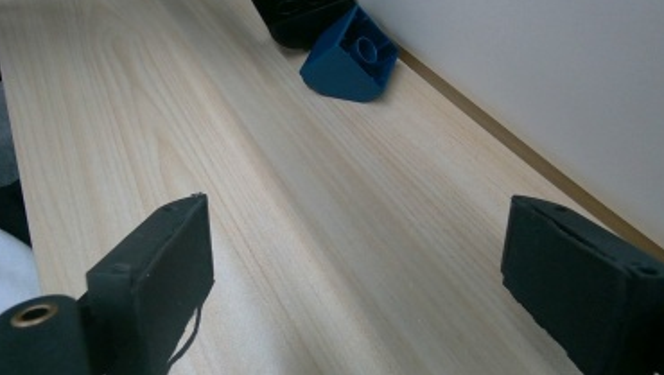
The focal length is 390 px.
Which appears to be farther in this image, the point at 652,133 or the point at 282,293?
the point at 282,293

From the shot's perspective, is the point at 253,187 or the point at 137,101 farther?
the point at 137,101

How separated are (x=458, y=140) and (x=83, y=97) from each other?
0.202m

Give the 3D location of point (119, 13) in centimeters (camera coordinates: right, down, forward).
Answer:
(-14.6, -11.9, 26.2)

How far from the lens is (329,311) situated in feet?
0.448

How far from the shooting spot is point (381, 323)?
0.132 m

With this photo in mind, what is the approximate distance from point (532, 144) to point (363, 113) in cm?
7.4

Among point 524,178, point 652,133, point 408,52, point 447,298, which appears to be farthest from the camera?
point 408,52

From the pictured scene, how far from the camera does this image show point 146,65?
22.6 cm

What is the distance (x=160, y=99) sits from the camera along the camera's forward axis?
0.208 meters

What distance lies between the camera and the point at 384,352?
0.418 ft

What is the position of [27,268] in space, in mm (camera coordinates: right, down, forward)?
(-150, 40, 187)

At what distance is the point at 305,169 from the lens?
0.564 feet

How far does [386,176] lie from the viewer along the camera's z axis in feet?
0.544

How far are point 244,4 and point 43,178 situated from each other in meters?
0.156

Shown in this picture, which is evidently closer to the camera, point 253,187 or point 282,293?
point 282,293

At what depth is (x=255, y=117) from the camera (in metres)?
0.193

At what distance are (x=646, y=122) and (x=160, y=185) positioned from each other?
0.179 m

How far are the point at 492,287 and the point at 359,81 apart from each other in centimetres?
10.4

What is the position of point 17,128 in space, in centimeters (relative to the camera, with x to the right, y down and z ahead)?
(-17.1, -3.2, 20.6)

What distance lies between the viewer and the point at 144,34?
24.4 centimetres

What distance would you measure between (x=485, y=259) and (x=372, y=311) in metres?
0.045

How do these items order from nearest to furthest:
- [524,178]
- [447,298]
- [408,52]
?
[447,298]
[524,178]
[408,52]
